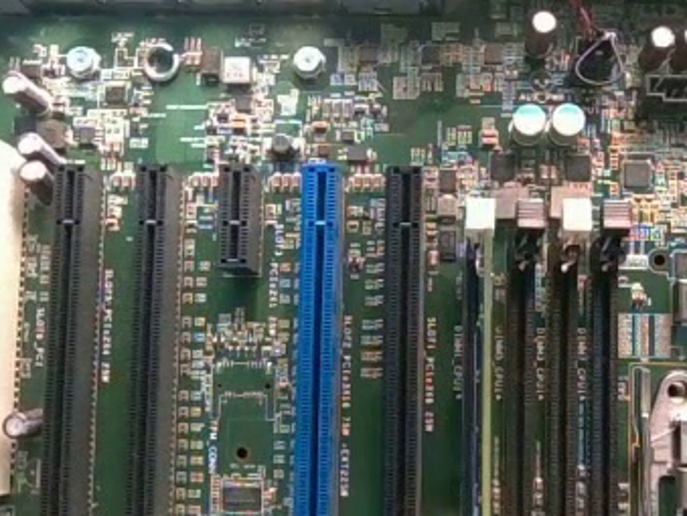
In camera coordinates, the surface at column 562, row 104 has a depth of 20 centimetres.
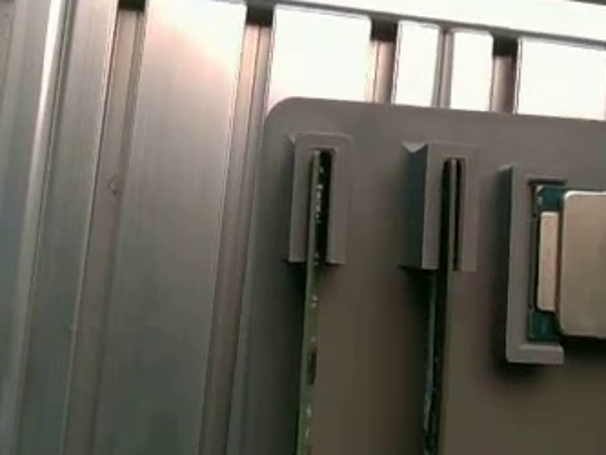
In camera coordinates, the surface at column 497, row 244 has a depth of 22 centimetres.
